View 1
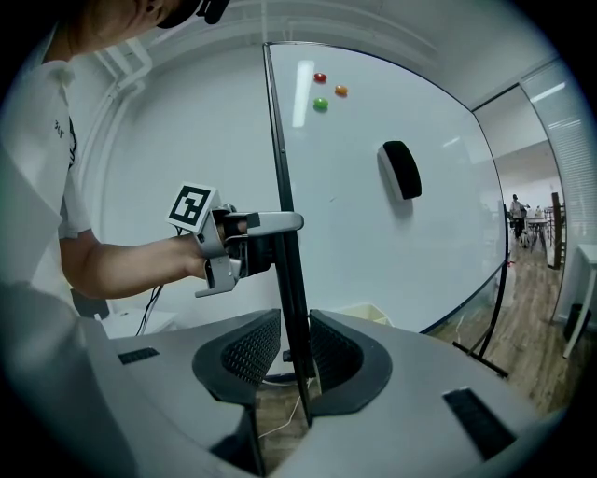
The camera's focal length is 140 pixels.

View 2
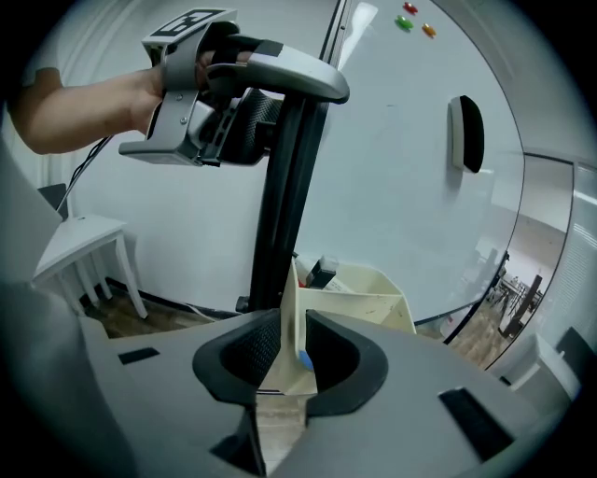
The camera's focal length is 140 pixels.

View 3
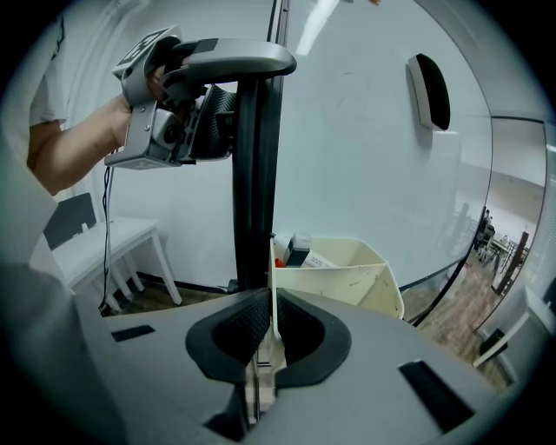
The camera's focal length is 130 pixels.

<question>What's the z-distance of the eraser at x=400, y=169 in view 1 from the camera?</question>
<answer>I'd estimate 0.204 m.</answer>
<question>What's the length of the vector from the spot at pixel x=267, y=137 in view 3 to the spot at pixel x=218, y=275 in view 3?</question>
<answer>Somewhere around 1.117 m.</answer>
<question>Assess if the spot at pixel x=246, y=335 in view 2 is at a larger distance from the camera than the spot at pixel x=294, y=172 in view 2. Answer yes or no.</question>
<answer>No</answer>
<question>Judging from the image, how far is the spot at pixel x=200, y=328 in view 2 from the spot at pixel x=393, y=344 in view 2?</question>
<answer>Estimated: 0.107 m.</answer>
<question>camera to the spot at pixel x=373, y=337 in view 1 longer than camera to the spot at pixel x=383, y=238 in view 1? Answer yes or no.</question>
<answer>No</answer>
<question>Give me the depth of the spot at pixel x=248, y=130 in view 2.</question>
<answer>I'd say 0.104 m.</answer>
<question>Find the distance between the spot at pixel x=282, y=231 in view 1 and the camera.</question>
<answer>0.180 m from the camera.</answer>
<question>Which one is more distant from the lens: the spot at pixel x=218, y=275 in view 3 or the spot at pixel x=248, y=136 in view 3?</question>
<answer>It's the spot at pixel x=218, y=275 in view 3.</answer>
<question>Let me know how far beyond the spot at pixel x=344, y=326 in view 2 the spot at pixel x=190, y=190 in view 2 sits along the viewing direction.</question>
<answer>The spot at pixel x=190, y=190 in view 2 sits 0.501 m further back.</answer>
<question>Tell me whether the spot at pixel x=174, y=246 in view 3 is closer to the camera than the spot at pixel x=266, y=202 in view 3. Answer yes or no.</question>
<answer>No</answer>
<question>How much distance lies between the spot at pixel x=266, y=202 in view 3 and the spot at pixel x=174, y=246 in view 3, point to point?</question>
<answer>Best guess: 1.106 m.</answer>
